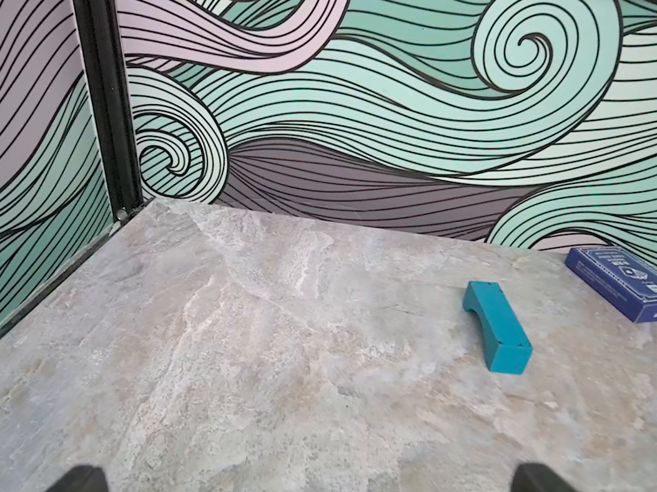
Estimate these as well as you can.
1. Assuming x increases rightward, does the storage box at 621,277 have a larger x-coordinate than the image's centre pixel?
yes
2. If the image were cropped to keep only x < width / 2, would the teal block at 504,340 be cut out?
yes
